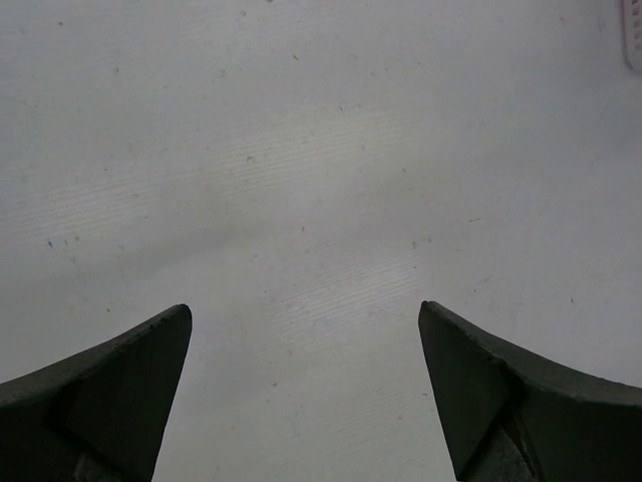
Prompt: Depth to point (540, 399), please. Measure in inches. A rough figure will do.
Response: 3 inches from the camera.

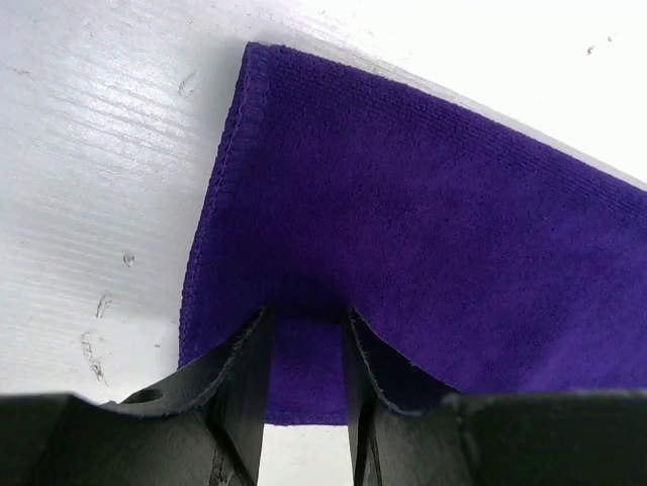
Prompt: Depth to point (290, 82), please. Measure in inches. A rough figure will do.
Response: 4 inches from the camera.

